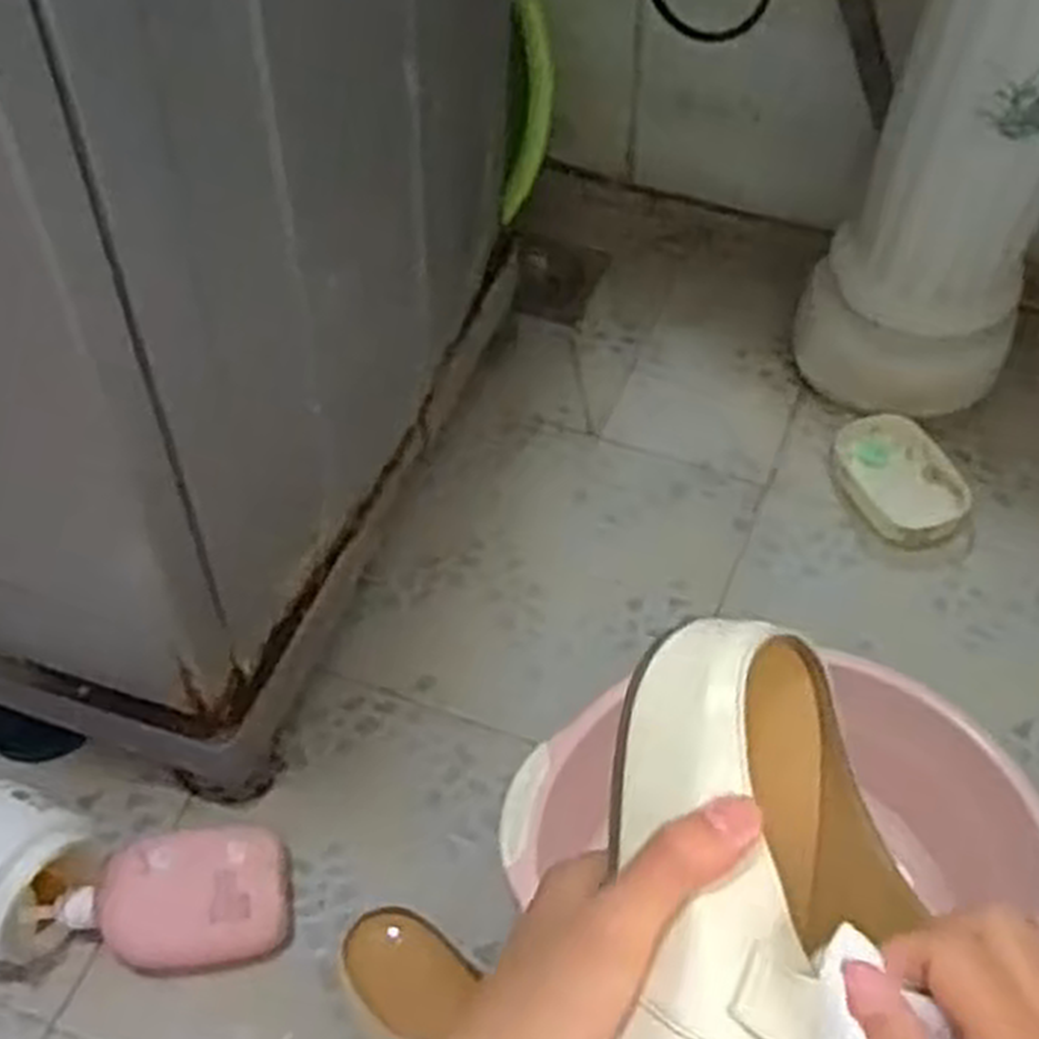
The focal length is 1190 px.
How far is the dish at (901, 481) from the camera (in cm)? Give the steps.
Endpoints: (849, 422), (947, 538)
Actual size ≈ 12.9 cm
Size in the image = √((947 − 849)² + (538 − 422)²) = 152 px
Depth = focal length × actual size / size in the image = 1190 × 12.9 / 152 = 101.0 cm
